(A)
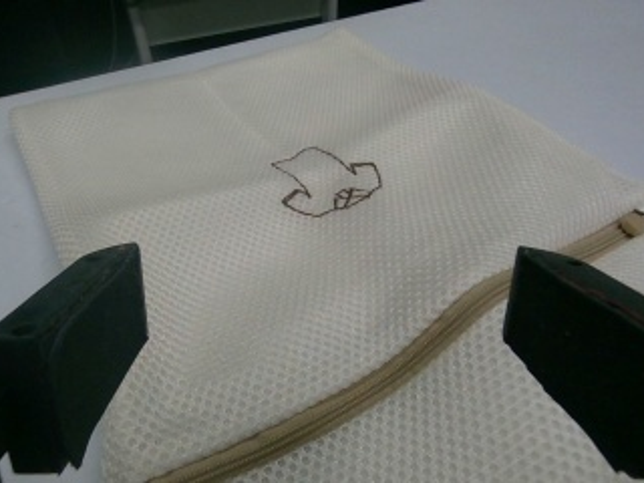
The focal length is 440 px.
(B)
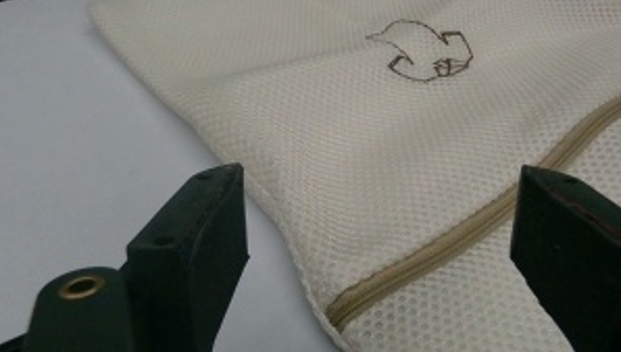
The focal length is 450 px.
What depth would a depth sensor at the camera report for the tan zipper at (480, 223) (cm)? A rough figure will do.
18

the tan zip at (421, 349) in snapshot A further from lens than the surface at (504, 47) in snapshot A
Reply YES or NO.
NO

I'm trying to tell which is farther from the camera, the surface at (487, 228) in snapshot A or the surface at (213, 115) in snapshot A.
surface at (213, 115) in snapshot A

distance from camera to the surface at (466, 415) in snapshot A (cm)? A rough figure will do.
16

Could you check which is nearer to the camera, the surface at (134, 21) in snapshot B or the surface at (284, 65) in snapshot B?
surface at (284, 65) in snapshot B

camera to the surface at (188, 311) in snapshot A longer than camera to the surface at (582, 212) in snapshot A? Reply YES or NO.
NO

